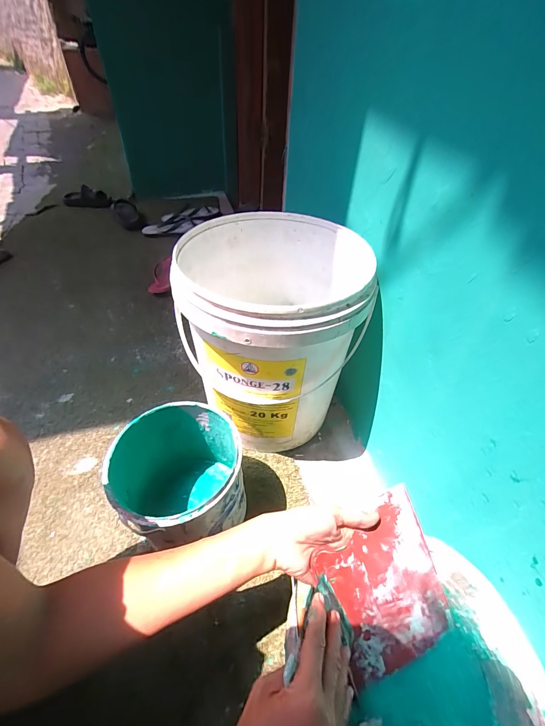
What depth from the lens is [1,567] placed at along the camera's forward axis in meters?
0.230

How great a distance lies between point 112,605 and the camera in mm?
268

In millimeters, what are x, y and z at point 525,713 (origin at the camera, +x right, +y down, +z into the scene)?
(247, 343, 312)

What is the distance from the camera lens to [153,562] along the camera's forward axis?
305 millimetres

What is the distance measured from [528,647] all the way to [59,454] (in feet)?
2.543

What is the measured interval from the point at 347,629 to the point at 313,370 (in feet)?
1.020

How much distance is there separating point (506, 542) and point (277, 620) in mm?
330

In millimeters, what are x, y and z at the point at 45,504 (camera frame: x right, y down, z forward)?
(-411, 256, 578)

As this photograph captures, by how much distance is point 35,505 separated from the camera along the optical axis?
577 millimetres

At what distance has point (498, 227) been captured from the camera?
304 millimetres

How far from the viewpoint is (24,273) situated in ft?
3.814

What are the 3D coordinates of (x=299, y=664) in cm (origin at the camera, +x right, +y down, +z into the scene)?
(2.2, 24.7, 26.2)

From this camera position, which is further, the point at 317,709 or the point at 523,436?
the point at 523,436

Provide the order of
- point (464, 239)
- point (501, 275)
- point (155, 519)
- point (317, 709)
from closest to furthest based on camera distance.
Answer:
point (317, 709), point (501, 275), point (464, 239), point (155, 519)

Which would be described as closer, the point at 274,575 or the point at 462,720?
the point at 462,720

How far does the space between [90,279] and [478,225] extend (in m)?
1.252

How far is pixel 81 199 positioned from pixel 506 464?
1836 mm

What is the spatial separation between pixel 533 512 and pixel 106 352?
36.04 inches

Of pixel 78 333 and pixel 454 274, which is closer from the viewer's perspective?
pixel 454 274

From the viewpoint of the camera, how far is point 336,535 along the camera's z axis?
0.353 meters

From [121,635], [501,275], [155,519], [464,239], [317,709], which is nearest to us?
[317,709]

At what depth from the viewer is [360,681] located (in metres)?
0.336

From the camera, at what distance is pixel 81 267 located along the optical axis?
4.036 feet
